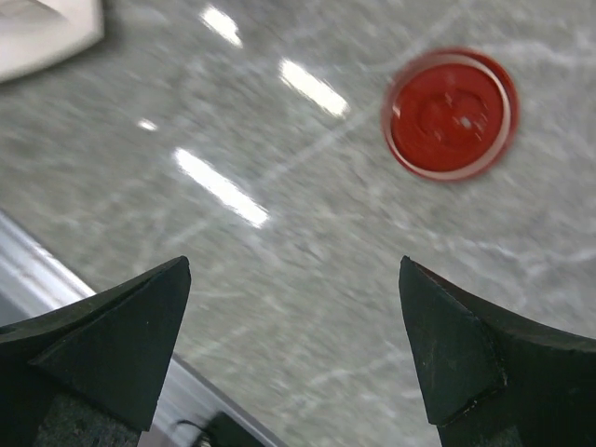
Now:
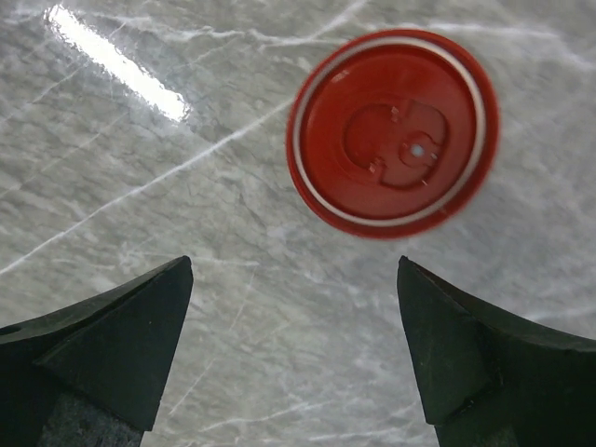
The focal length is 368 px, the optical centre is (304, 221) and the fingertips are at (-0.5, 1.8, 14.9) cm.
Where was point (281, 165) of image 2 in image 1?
[378, 143]
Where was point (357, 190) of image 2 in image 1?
[428, 152]
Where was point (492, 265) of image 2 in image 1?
[538, 208]
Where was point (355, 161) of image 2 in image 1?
[426, 133]
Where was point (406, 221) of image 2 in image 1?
[465, 173]
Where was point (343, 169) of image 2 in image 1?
[418, 138]
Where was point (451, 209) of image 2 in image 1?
[496, 163]
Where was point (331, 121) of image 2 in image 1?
[409, 110]
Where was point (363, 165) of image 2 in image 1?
[431, 135]
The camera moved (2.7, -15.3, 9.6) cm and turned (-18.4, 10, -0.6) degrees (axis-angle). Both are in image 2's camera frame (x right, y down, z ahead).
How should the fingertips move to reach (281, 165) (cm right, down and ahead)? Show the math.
Match in image 1: (378, 143)
Lens distortion: small
Without the rotation = (378, 143) rotated by (18.4, -10, 0.6) degrees = (319, 9)
Shift in y = 9 - 165 = -156 px
Pixels from centre = 9 - 221 = -212 px
Depth = (focal length * move down - pixels from centre * move ahead) / shift = (368 * (-15.3) - (-212) * 9.6) / (-156) = (-5630.4 - (-2035.2)) / (-156) = -3595.2 / (-156) = 23.0 cm
Right of the camera = (x - centre x) * depth / focal length = (281 - 304) * 23.0 / 368 = -1.4 cm
Down from the camera = (y - centre y) * depth / focal length = (165 - 221) * 23.0 / 368 = -3.5 cm
Offset = (right, down, depth) - fingertips = (-1.4, -3.5, 23.0) - (-0.5, 1.8, 14.9) = (-0.9, -5.3, 8.1) cm
Between the fingers? no
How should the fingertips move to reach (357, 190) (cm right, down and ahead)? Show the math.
Match in image 1: (428, 152)
Lens distortion: small
Without the rotation = (428, 152) rotated by (18.4, -10, 0.6) degrees = (371, 24)
Shift in y = 24 - 190 = -166 px
Pixels from centre = 24 - 221 = -197 px
Depth = (focal length * move down - pixels from centre * move ahead) / shift = (368 * (-15.3) - (-197) * 9.6) / (-166) = (-5630.4 - (-1891.2)) / (-166) = -3739.2 / (-166) = 22.5 cm
Right of the camera = (x - centre x) * depth / focal length = (357 - 304) * 22.5 / 368 = 3.2 cm
Down from the camera = (y - centre y) * depth / focal length = (190 - 221) * 22.5 / 368 = -1.9 cm
Offset = (right, down, depth) - fingertips = (3.2, -1.9, 22.5) - (-0.5, 1.8, 14.9) = (3.7, -3.7, 7.6) cm
Between the fingers? no
